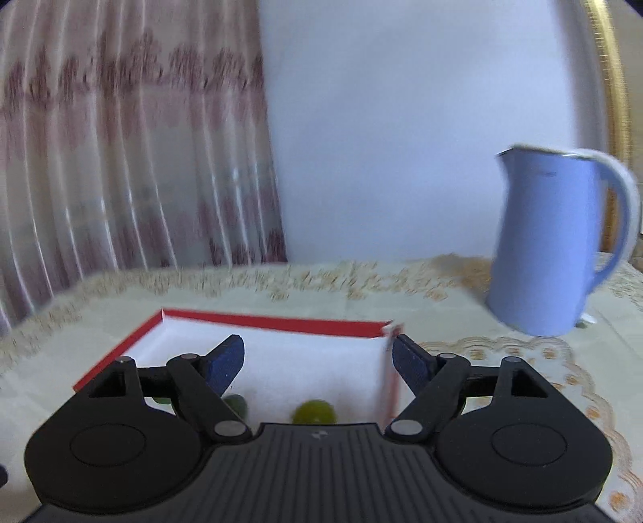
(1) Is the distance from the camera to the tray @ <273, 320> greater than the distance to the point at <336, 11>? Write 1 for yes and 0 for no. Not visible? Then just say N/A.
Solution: 0
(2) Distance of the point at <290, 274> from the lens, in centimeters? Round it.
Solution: Approximately 53 centimetres
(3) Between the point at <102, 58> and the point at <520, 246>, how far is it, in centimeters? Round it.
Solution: Approximately 111 centimetres
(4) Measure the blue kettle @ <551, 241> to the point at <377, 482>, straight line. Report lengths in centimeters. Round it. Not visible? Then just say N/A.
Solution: Approximately 35 centimetres
